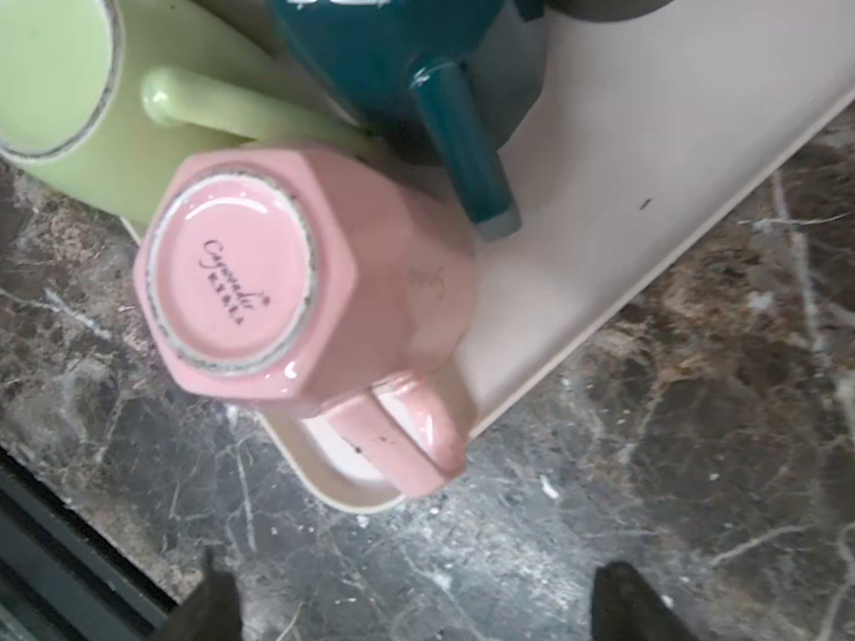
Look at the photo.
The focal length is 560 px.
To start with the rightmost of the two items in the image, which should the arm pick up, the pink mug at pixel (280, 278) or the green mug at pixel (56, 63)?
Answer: The pink mug.
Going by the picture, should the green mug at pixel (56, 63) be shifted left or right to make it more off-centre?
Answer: Left.
